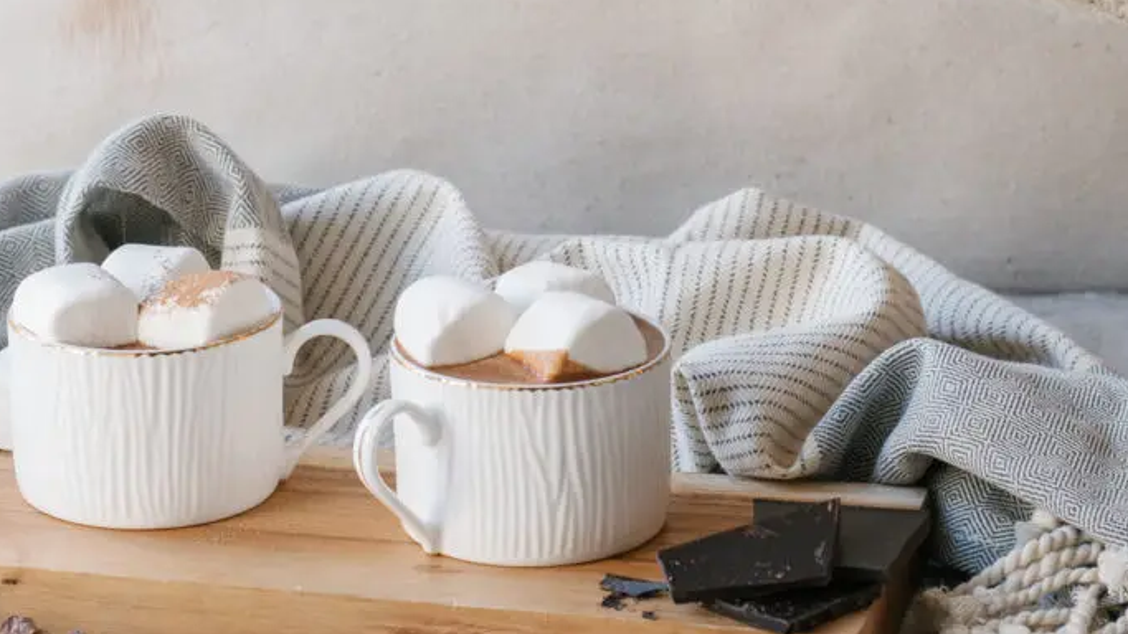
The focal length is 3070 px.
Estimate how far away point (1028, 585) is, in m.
0.951
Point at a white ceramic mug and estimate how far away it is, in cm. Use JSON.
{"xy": [164, 426], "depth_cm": 98.8}
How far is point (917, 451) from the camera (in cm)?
100.7
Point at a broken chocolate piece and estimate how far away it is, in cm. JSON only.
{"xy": [757, 553], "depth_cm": 93.4}
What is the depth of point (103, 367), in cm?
98.4
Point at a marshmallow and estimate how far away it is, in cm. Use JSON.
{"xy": [573, 337], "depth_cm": 95.6}
